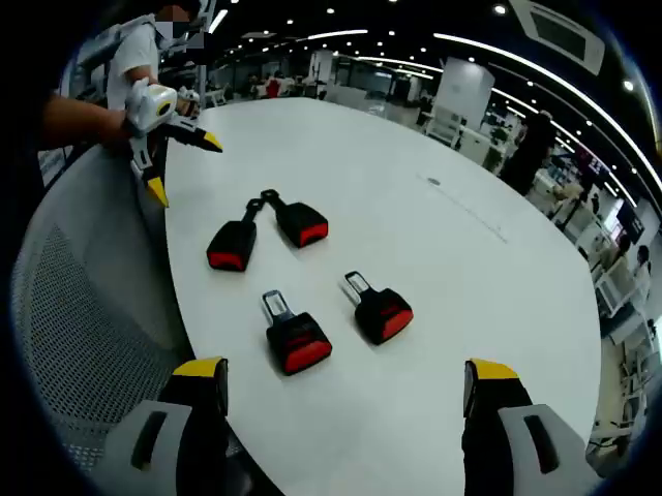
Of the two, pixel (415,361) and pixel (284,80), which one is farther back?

pixel (284,80)

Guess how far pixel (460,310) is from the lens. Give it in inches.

10.0 inches

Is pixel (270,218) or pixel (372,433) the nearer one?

pixel (372,433)

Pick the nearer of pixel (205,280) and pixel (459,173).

pixel (205,280)

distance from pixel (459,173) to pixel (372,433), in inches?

31.0 inches

